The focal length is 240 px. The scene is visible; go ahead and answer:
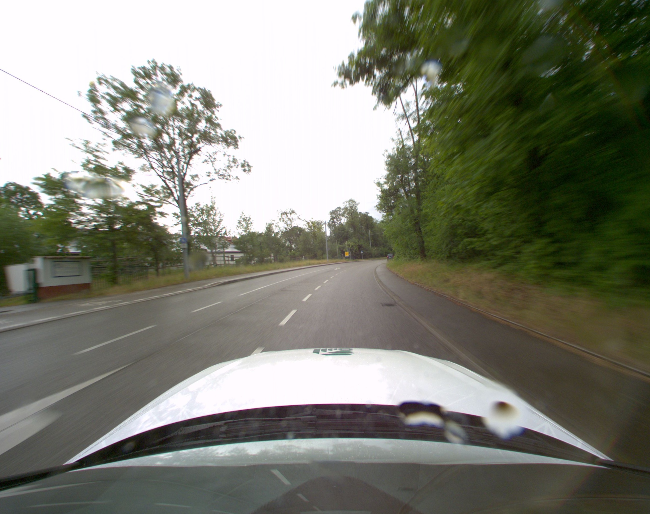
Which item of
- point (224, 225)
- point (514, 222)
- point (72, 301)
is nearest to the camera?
point (514, 222)

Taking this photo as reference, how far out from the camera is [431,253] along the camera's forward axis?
14.0m

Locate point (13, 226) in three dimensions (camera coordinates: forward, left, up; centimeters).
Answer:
(1582, 2056, 186)

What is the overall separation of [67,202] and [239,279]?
8951 mm

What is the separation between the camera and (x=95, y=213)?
471 inches

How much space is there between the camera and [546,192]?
178 inches

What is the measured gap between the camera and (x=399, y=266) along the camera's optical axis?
685 inches

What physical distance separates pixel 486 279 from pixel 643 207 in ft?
14.6

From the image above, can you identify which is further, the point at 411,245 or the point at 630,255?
the point at 411,245

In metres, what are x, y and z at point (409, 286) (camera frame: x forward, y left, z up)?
(10.36, -3.40, -1.29)

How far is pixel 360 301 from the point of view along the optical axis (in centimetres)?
824

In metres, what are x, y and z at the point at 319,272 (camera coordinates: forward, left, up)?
(22.53, 0.93, -1.57)

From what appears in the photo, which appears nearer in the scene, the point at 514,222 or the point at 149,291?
the point at 514,222

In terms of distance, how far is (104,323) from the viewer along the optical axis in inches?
224

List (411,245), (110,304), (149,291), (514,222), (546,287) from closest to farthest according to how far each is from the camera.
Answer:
(546,287) → (514,222) → (110,304) → (149,291) → (411,245)

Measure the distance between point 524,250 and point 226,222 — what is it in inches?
1164

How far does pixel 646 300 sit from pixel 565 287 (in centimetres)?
133

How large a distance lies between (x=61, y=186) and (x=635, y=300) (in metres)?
19.4

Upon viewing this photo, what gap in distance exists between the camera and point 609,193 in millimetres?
3587

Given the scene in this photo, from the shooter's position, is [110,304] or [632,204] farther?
[110,304]

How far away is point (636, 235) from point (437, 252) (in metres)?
11.6

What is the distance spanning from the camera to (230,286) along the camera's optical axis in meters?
12.5

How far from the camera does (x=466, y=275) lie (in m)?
8.18
